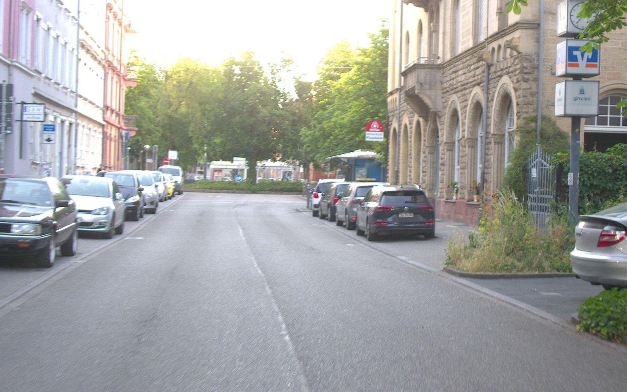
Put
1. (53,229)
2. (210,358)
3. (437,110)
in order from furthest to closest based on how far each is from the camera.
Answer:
(437,110) > (53,229) > (210,358)

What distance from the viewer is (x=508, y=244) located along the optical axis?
62.1ft

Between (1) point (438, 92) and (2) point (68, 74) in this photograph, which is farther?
(2) point (68, 74)

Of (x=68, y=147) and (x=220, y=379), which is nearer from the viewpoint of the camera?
(x=220, y=379)

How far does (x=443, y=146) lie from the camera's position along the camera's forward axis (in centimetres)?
4114

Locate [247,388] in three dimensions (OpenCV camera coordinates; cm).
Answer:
(-47, 142, 814)

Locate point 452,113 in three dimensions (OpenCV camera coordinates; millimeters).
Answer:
(4870, -2681, 38707)

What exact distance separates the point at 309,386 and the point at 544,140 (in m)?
21.3

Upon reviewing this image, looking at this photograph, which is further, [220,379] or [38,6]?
[38,6]

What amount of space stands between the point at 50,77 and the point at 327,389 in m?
38.7

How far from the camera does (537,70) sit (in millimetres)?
28544

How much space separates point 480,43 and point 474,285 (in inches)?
741

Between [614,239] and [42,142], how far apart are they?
106 feet

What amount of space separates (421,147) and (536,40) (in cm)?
1663

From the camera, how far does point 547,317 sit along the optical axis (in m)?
13.1

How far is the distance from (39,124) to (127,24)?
1421 inches

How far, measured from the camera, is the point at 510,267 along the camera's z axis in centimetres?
1828

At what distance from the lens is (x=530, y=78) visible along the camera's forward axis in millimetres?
28710

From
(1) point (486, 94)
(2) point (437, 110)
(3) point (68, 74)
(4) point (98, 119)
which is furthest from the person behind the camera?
(4) point (98, 119)

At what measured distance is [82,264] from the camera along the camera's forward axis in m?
18.2

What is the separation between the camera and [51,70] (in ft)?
146

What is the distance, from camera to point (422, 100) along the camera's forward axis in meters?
41.4

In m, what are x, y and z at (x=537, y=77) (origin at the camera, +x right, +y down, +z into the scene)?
(5.77, -2.89, 28.54)
